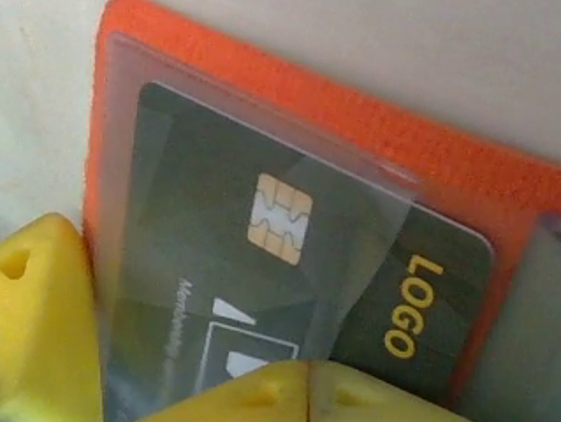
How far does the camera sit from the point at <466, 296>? approx. 0.084 meters
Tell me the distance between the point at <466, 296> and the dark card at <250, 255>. approx. 0.033 meters
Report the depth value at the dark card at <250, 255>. approx. 0.102 meters
